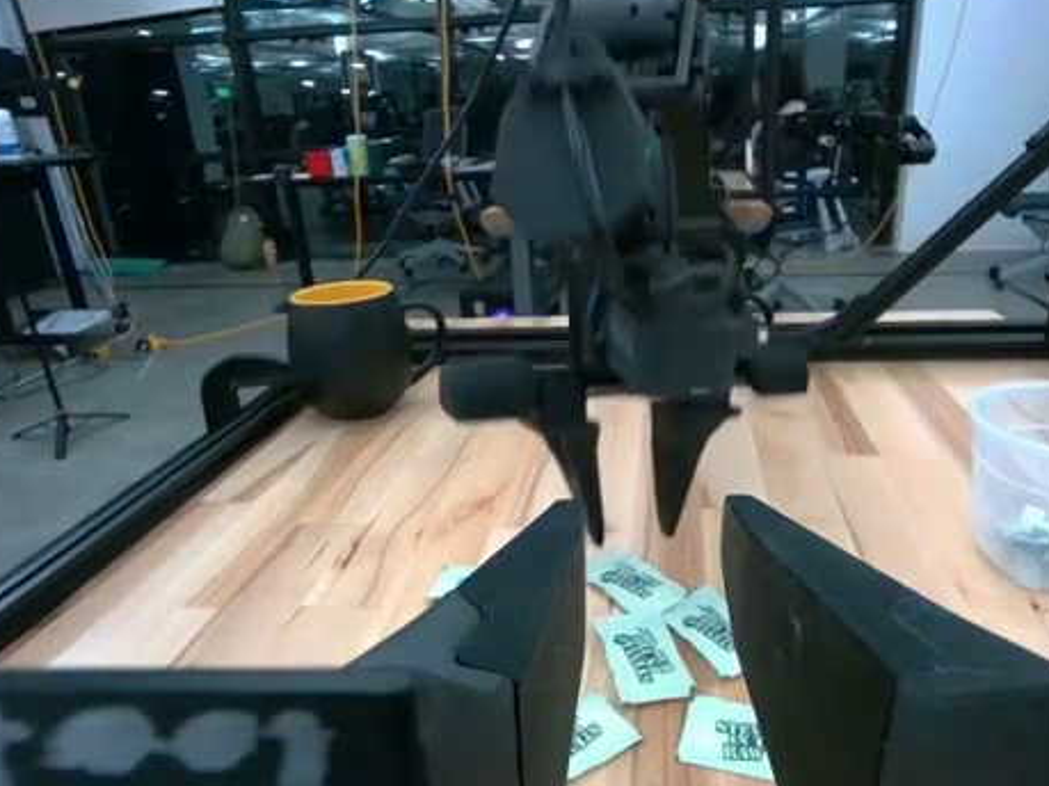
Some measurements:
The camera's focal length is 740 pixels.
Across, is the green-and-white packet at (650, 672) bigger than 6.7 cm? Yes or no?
no
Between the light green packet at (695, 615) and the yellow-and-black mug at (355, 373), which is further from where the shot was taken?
the yellow-and-black mug
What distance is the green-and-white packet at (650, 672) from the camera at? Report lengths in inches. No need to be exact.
approx. 13 in
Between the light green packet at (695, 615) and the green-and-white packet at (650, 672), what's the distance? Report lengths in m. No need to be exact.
approx. 0.05 m
